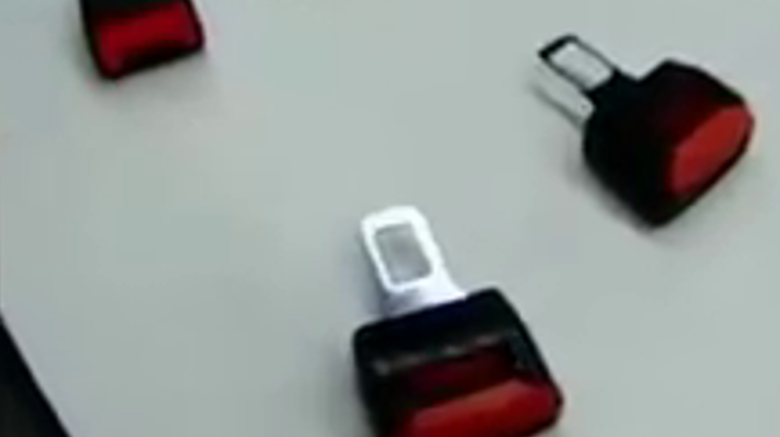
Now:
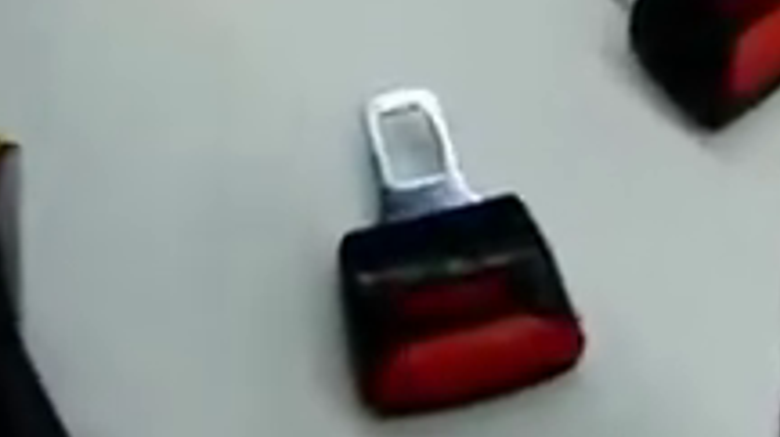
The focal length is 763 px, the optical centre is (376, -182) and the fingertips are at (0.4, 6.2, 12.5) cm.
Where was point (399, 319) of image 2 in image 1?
[408, 394]
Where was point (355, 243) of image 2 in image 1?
[366, 336]
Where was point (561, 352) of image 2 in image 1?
[544, 411]
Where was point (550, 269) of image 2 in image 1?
[529, 345]
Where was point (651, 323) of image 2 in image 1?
[620, 384]
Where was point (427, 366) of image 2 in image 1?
[434, 430]
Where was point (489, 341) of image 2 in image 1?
[483, 406]
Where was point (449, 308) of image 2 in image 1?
[449, 382]
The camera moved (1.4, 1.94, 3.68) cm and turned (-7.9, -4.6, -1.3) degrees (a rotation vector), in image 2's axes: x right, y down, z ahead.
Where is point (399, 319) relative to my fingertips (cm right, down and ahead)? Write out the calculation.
In image 1: (408, 394)
Lens distortion: too large to triangulate
Depth by eye ≈ 13.9 cm
Right of the camera ≈ 0.5 cm
Down from the camera ≈ 10.8 cm
From the fingertips = (right, down, depth) - fingertips = (0.5, 10.8, 13.9) - (0.4, 6.2, 12.5) = (0.1, 4.6, 1.4) cm
Between the fingers? no
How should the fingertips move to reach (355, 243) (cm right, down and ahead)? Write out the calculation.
In image 1: (366, 336)
Lens distortion: noticeable, but triangulation still works here
With the camera's turn undone = (366, 336) rotated by (7.9, 4.6, 1.3) degrees = (416, 196)
Parallax in x = 416 - 355 = 61 px
Pixels from centre = 416 - 376 = 40 px
Depth = (focal length × move right - pixels from centre × move ahead) / parallax = (763 × 1.4 - 40 × 3.68) / 61 = (1068.2 - 147.2) / 61 = 921 / 61 = 15.1 cm
Right of the camera ≈ -0.5 cm
Down from the camera ≈ 9.5 cm
From the fingertips = (right, down, depth) - fingertips = (-0.5, 9.5, 15.1) - (0.4, 6.2, 12.5) = (-0.9, 3.3, 2.6) cm
Between the fingers? no
